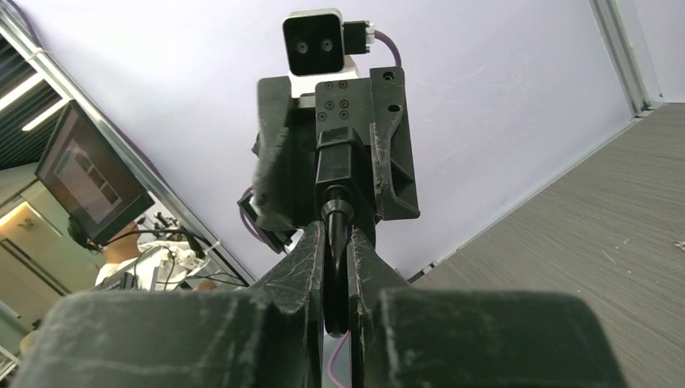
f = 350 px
Which of the spot at pixel (x=571, y=16) and the spot at pixel (x=29, y=100) is at the front, depth-wise?
spot at pixel (x=571, y=16)
Is the spot at pixel (x=666, y=296) nearer to the point the photo was taken from than the spot at pixel (x=95, y=101)? True or false?
true
When you look at this picture and think about how far things are from the camera, which would you say is nearer, the spot at pixel (x=539, y=189) or the spot at pixel (x=102, y=320)?
spot at pixel (x=102, y=320)
How far does the spot at pixel (x=609, y=309) lie from the point of view of this shot (centimeters)? Just the number.
48.7
